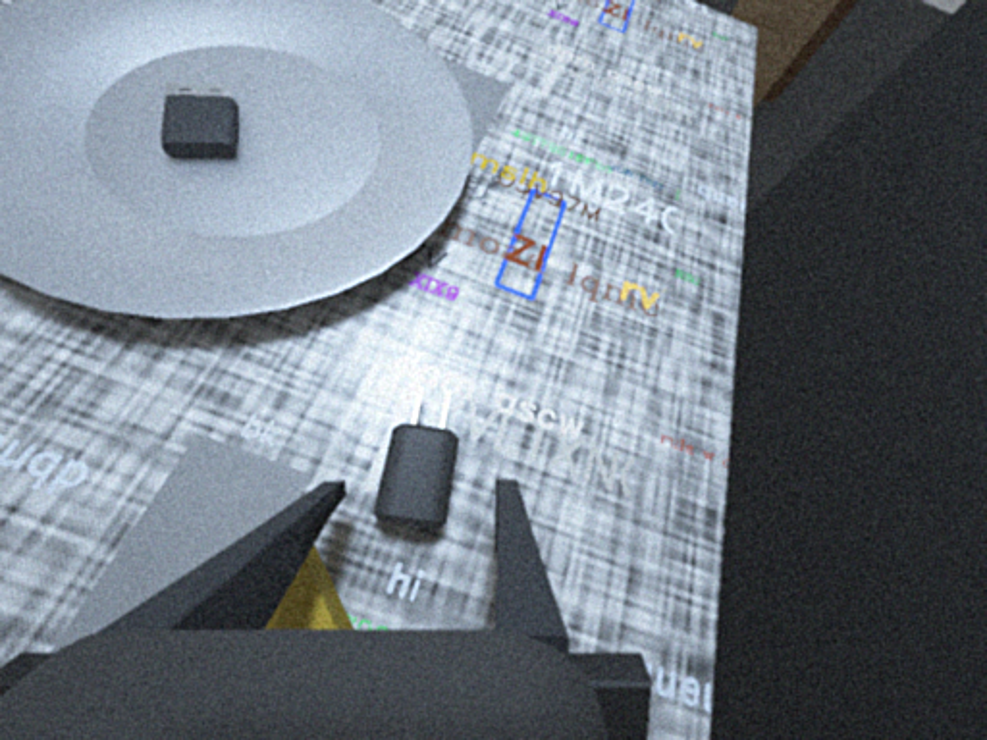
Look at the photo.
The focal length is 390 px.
the plug at pixel (201, 122) in-plane end effector correction (centimeters; count left and down as positive) = +13.3, -16.0
fingertip plane to the plug at pixel (417, 475) (centimeters) = 1.4
the plate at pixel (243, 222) left or right of hand = left
the spot at pixel (966, 237) position wrt fingertips (centimeters; count left and down and forward as positive) = -35.6, -10.6, +16.2
TCP delta to the spot at pixel (490, 527) (centimeters; count left and down and forward as positive) = -2.5, +3.2, +2.4
fingertip-to-spot at pixel (727, 153) distance (centimeters) = 34.3
the plate offset from the gripper tips along pointing direction (centimeters) = 8.2
the plug at pixel (201, 122) z distance from camera (centimeters) = 21.4
